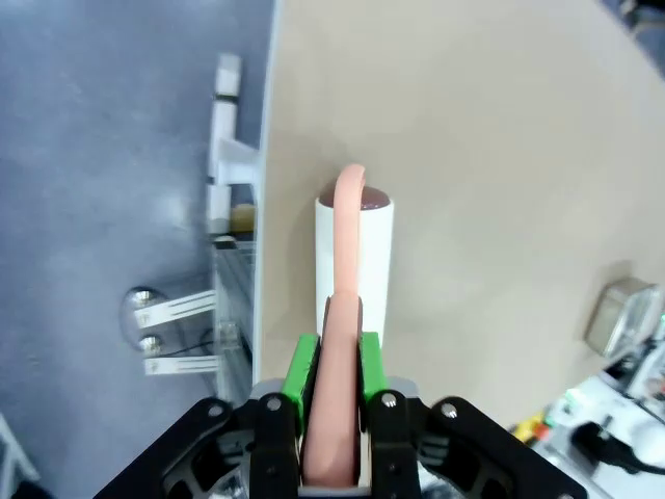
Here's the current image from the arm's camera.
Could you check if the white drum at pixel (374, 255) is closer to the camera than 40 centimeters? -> yep
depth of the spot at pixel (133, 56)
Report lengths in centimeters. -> 81 centimeters
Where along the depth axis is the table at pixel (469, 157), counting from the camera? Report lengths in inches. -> 11 inches
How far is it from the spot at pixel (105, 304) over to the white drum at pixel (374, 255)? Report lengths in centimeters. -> 111 centimeters
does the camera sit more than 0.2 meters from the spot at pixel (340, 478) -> nope
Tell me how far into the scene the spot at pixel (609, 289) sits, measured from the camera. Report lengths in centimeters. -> 47 centimeters
